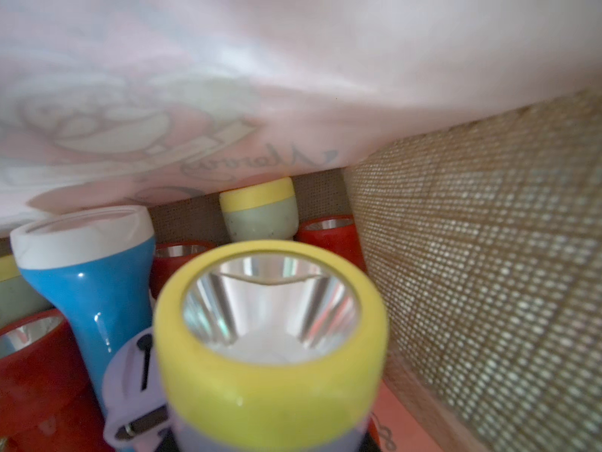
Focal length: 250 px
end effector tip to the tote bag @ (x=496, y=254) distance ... 8.0 cm.
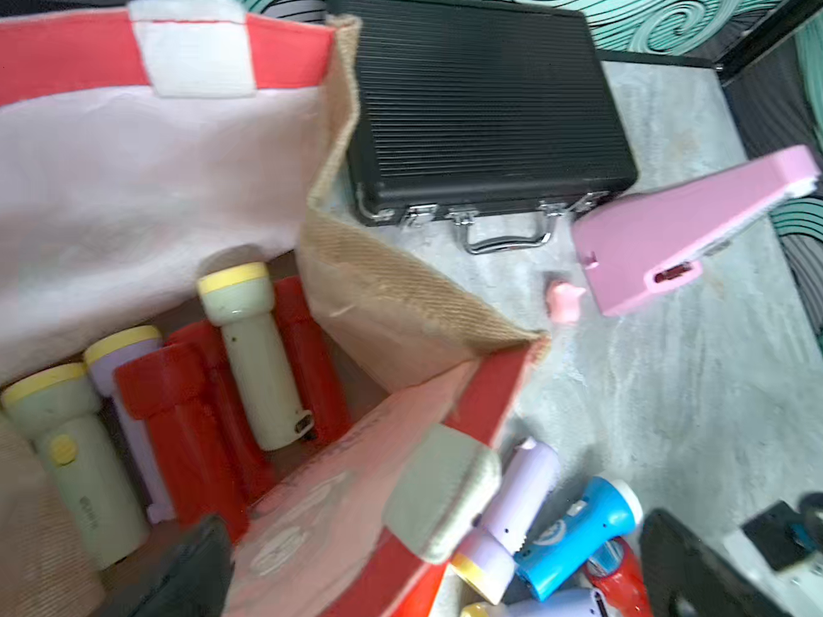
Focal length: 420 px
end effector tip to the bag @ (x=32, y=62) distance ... 18.9 cm.
